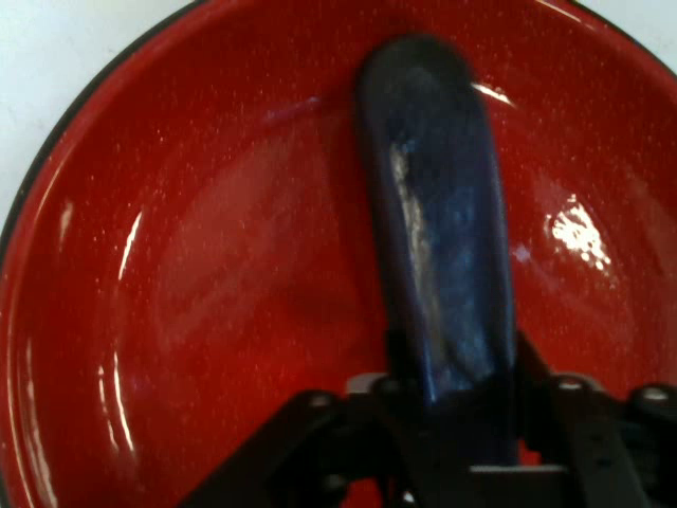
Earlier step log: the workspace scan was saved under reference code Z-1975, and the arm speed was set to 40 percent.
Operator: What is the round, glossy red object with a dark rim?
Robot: A plate
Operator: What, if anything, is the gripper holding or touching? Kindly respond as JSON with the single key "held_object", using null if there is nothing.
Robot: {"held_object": "eggplant"}
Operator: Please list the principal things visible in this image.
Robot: Plate, eggplant, gripper, white surface
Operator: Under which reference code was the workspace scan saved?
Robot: The workspace scan was saved under reference code Z-1975.
Operator: distance from the red plate at (190, 275) to the point at (537, 476)?
Robot: Best guess: 12.9 centimeters.
